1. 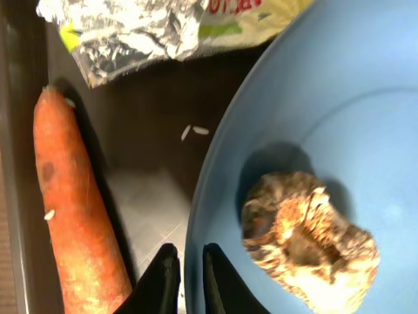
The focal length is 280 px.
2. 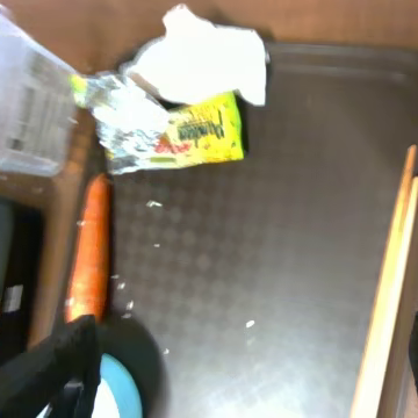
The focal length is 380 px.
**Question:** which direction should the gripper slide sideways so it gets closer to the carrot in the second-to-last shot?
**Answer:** left

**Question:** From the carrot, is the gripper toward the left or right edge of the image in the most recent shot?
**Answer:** right

